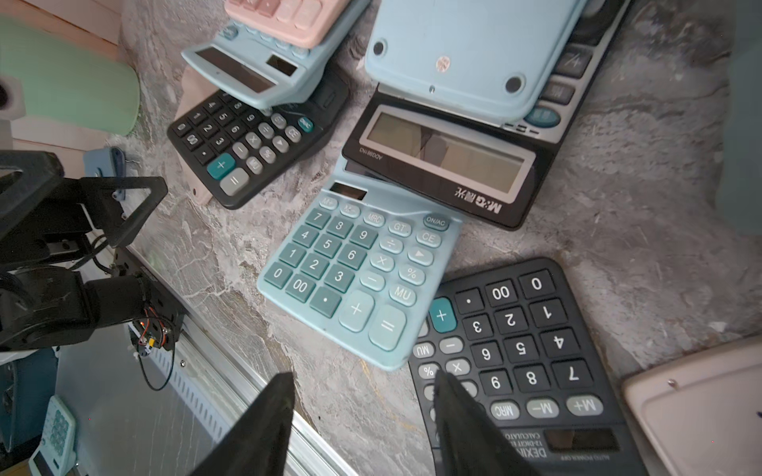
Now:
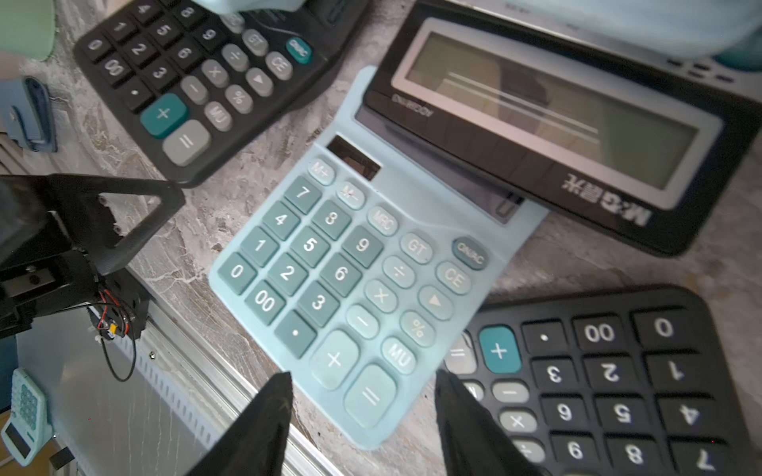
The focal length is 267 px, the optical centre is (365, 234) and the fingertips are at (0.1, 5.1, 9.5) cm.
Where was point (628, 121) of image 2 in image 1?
[489, 157]
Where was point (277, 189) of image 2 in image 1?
[300, 219]
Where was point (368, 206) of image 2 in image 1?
[363, 213]
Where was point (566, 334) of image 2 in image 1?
[482, 297]
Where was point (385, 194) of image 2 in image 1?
[373, 204]
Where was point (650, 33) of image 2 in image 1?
[489, 111]
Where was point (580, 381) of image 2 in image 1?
[493, 329]
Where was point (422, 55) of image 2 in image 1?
[376, 125]
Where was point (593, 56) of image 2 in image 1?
[468, 122]
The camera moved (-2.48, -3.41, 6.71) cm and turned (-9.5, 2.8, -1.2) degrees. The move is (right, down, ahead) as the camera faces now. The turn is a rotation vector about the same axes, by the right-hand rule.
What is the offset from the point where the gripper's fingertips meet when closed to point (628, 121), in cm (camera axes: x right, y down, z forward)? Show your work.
Same point in image 1: (489, 157)
Lens distortion: small
Corrected for the turn = (489, 157) rotated by (9.5, -2.8, 1.2) degrees = (483, 111)
Parallax in x = 483 − 628 = -145 px
Pixels from centre = 483 − 365 = 118 px
Depth = (focal length × move right − pixels from centre × move ahead) / parallax = (267 × (-2.48) − 118 × 6.71) / (-145) = (-662.16 − 791.78) / (-145) = -1453.94 / (-145) = 10.0 cm
Right of the camera ≈ 9.9 cm
Down from the camera ≈ -4.0 cm
From the fingertips = (right, down, depth) − fingertips = (9.9, -4.0, 10.0) − (0.1, 5.1, 9.5) = (9.8, -9.1, 0.5) cm
Between the fingers? no
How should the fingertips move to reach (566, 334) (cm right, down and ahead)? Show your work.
Same point in image 1: (482, 297)
Lens distortion: small
Corrected for the turn = (482, 297) rotated by (9.5, -2.8, 1.2) degrees = (463, 253)
Parallax in x = 463 − 566 = -103 px
Pixels from centre = 463 − 365 = 98 px
Depth = (focal length × move right − pixels from centre × move ahead) / parallax = (267 × (-2.48) − 98 × 6.71) / (-103) = (-662.16 − 657.58) / (-103) = -1319.74 / (-103) = 12.8 cm
Right of the camera ≈ 9.7 cm
Down from the camera ≈ 4.5 cm
From the fingertips = (right, down, depth) − fingertips = (9.7, 4.5, 12.8) − (0.1, 5.1, 9.5) = (9.6, -0.6, 3.3) cm
Between the fingers? no
